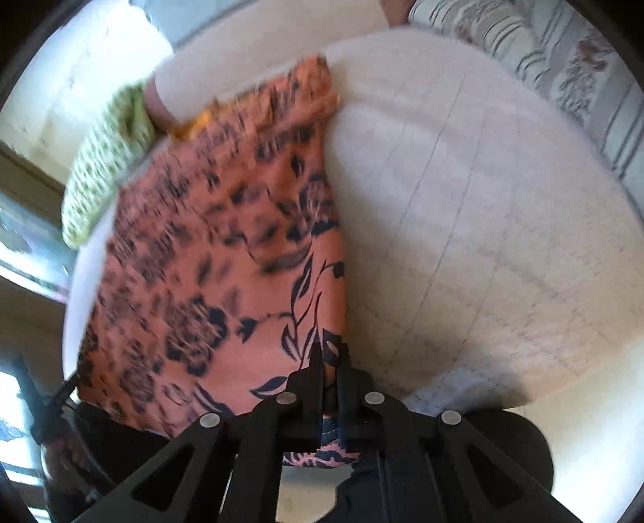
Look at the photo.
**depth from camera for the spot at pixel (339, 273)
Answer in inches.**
5.4 inches

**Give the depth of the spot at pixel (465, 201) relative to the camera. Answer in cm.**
14.2 centimeters

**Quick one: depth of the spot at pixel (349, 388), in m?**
0.083 meters

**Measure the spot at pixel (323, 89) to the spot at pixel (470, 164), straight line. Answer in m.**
0.210 meters

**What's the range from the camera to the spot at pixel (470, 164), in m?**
0.147 meters

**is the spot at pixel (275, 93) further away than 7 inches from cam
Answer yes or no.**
yes

